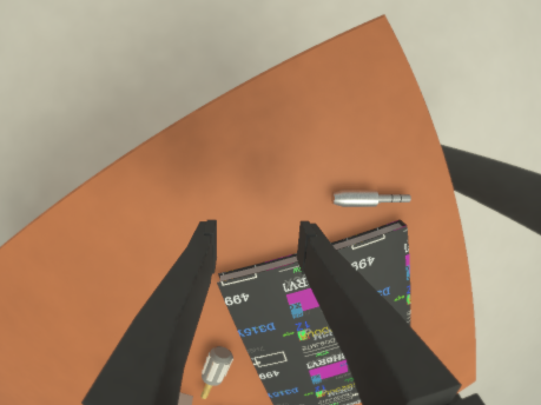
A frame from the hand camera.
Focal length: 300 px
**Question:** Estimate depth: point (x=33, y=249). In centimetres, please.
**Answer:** 21 centimetres.

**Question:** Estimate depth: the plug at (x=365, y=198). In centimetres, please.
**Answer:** 20 centimetres.

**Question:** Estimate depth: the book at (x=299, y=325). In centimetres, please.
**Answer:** 23 centimetres.

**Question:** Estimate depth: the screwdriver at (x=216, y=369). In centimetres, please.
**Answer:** 23 centimetres.

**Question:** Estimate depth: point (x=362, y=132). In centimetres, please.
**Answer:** 20 centimetres.

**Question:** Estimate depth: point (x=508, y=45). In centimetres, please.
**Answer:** 78 centimetres.

